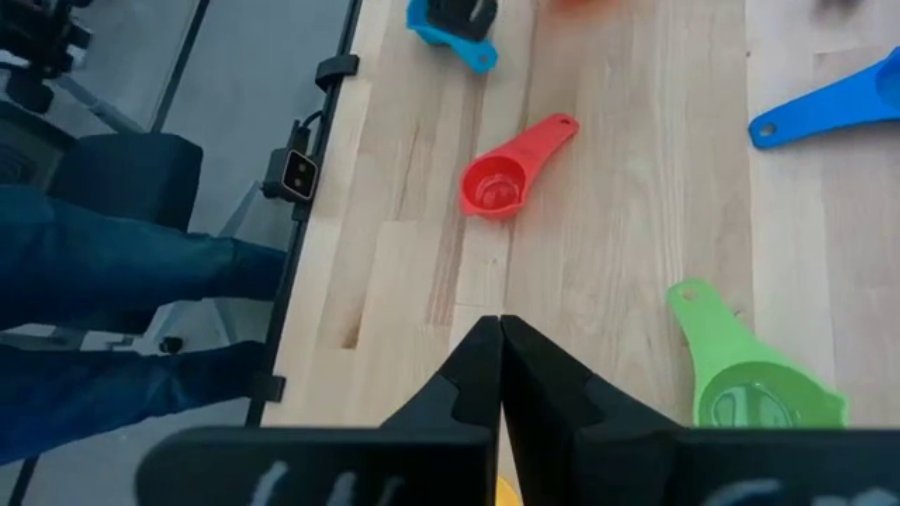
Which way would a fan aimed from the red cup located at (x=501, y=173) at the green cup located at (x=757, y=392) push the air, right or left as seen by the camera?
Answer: Right
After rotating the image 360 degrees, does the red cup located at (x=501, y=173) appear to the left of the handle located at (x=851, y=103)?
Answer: Yes
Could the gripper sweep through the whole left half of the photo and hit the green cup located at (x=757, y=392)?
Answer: No
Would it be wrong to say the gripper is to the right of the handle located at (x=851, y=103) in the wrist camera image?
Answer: Yes
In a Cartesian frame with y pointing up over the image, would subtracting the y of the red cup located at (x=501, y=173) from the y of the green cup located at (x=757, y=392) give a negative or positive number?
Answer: Negative
